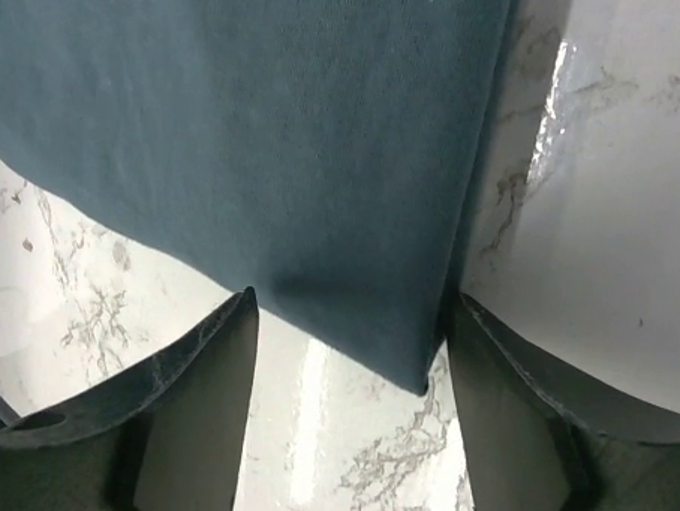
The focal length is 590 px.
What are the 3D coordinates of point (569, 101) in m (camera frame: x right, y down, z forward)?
(0.048, -0.033, 0.120)

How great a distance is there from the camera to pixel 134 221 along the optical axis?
0.207m

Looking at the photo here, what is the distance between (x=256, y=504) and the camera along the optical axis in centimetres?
23.9

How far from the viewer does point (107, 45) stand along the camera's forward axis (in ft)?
0.617

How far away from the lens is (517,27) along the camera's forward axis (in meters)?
0.123

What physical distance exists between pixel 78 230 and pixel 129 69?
11.3 cm

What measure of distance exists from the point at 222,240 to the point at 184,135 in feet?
0.109

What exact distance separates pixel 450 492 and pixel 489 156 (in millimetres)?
99

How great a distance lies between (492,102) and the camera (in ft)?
0.428

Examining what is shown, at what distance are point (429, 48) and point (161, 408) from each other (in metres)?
0.090

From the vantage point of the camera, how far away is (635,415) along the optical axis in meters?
0.073

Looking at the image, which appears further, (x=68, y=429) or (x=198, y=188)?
(x=198, y=188)

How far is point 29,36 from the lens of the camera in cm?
21.0

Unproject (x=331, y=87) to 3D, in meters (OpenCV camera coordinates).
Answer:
(-0.002, -0.041, 0.141)

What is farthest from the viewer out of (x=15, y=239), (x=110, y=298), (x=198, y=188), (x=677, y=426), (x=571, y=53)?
(x=15, y=239)

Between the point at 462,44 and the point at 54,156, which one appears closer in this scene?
the point at 462,44

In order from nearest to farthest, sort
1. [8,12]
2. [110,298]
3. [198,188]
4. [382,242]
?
[382,242], [198,188], [8,12], [110,298]

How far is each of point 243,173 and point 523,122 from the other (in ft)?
0.254

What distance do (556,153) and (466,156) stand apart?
0.019 m

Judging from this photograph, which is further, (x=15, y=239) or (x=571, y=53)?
(x=15, y=239)

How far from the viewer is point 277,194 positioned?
15.9 cm

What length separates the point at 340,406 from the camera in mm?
192

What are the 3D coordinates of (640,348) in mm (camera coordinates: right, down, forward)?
(65, 20, 125)
